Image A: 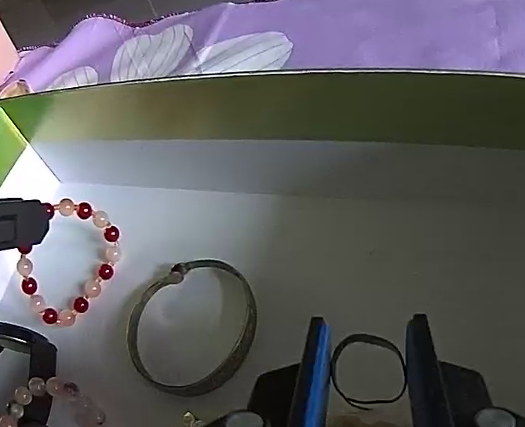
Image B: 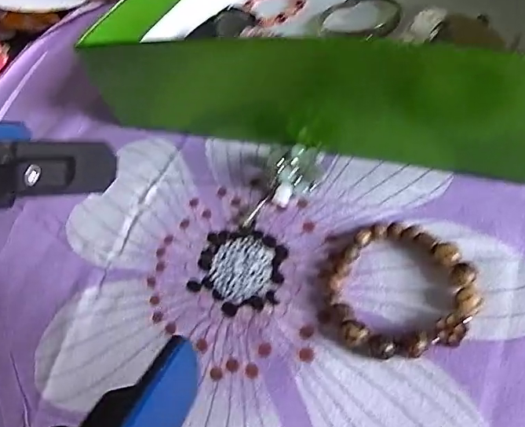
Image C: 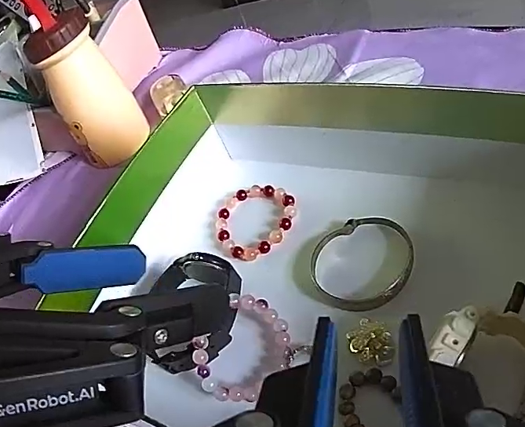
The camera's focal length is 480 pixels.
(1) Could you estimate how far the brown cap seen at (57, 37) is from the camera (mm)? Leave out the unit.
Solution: 354
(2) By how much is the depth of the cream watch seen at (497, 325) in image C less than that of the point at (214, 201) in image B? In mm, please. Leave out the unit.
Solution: 64
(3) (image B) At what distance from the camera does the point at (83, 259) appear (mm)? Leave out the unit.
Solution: 268
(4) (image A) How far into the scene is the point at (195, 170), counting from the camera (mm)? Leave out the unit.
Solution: 235
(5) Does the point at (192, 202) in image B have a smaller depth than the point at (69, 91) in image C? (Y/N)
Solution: Y
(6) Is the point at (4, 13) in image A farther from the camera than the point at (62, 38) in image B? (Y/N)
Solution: Y
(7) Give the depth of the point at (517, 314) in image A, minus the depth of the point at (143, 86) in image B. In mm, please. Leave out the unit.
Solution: -122
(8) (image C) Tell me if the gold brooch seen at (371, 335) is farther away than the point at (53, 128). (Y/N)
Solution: N
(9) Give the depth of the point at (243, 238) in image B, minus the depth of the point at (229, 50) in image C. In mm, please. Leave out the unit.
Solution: -254
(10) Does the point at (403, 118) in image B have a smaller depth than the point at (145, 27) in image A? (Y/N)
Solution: Y
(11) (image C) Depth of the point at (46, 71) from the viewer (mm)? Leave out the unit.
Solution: 376
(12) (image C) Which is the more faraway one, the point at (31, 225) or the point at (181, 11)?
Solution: point at (181, 11)
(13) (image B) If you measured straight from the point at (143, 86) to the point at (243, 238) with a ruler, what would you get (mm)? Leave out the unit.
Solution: 117
